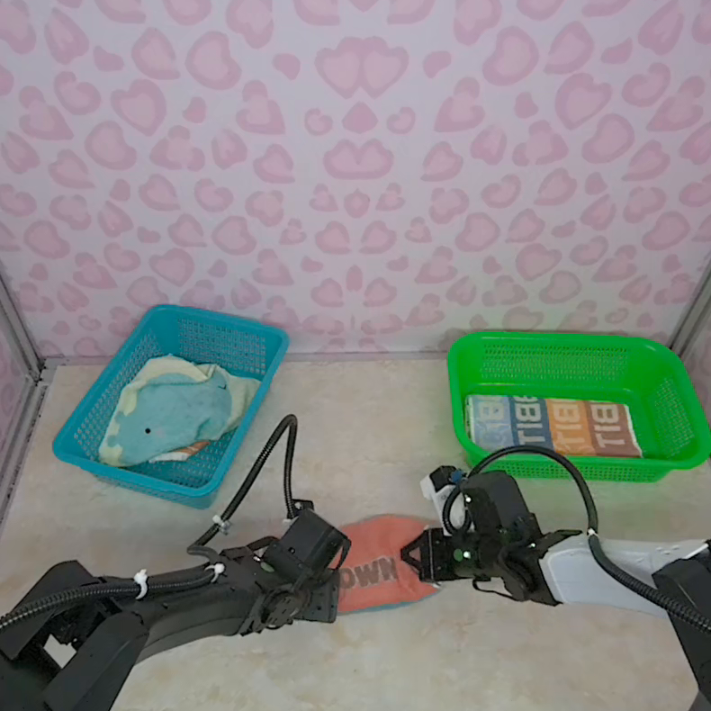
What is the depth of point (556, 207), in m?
1.039
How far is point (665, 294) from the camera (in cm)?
116.9
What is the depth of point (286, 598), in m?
0.677
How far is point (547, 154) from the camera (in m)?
0.977
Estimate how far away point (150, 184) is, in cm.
100.5
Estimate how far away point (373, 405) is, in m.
1.161
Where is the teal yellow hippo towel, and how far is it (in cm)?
(176, 406), 109.4 cm
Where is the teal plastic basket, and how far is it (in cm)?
(255, 352), 115.6 cm
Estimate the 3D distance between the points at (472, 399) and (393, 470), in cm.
18.7
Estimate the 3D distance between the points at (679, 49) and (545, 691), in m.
0.841
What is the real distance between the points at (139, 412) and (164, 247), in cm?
27.1
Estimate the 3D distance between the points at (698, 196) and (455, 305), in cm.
39.9
